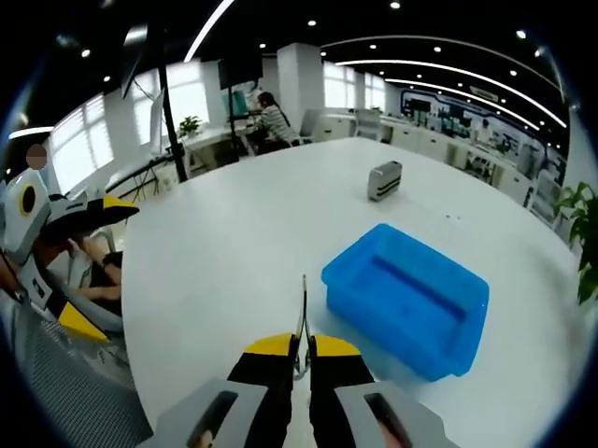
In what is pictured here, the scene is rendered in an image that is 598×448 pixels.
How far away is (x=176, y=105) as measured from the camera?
8.771 feet

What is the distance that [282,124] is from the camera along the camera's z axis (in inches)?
76.17

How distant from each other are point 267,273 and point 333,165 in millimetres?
451

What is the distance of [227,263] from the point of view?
268 millimetres

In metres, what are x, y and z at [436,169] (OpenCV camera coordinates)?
(0.527, -0.271, 0.604)

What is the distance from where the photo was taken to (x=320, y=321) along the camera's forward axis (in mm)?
196

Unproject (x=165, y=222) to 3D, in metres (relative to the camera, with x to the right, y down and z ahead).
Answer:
(-0.307, -0.037, 0.371)

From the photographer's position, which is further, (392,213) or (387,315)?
(392,213)

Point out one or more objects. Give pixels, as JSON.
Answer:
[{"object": "tweezers", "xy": [303, 308]}]

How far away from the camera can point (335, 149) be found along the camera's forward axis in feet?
2.473

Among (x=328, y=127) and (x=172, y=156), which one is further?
(x=328, y=127)

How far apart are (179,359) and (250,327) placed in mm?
93

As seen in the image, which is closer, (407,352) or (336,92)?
(407,352)

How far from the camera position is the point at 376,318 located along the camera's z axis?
150 millimetres

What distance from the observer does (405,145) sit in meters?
2.127

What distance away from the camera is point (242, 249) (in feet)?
0.952

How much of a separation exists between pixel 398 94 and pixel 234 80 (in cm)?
630.6

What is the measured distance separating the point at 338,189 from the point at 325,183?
1.87 inches
